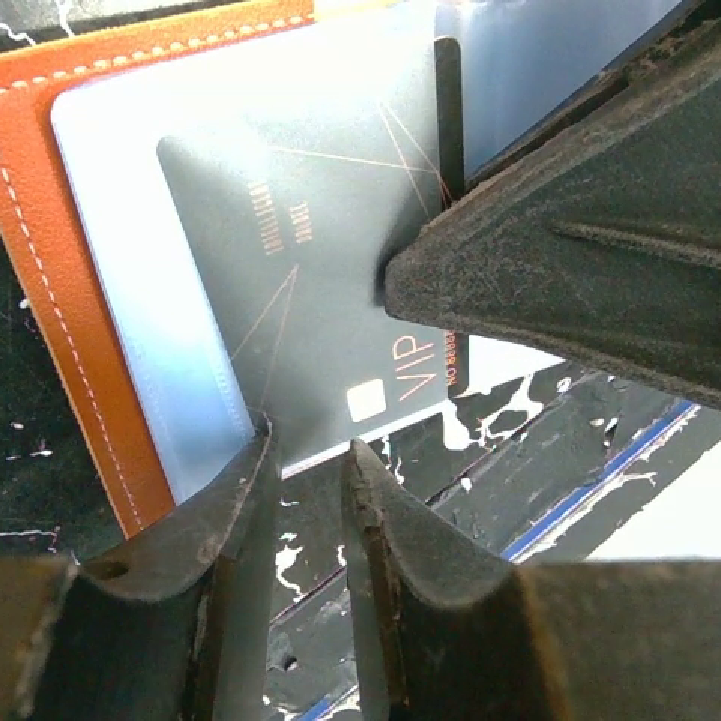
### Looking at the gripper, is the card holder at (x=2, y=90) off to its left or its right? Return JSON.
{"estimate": "left"}

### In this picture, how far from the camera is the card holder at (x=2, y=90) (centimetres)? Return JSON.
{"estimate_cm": 9.2}

